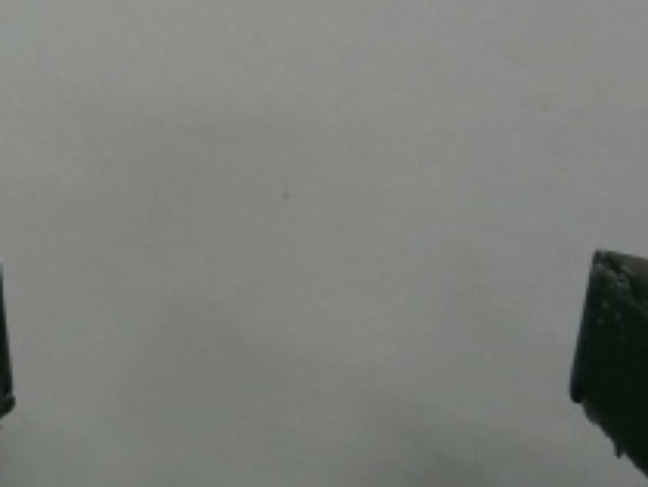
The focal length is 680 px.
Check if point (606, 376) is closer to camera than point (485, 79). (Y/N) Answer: Y
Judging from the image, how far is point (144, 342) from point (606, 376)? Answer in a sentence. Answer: The distance is about 7.9 cm.
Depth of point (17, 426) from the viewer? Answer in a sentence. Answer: Its depth is about 11.4 cm.
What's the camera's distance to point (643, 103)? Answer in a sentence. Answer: Its depth is about 18.4 cm.
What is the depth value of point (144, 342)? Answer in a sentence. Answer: I'd estimate 12.7 cm.
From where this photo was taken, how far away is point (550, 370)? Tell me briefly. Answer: 14.0 cm or so.
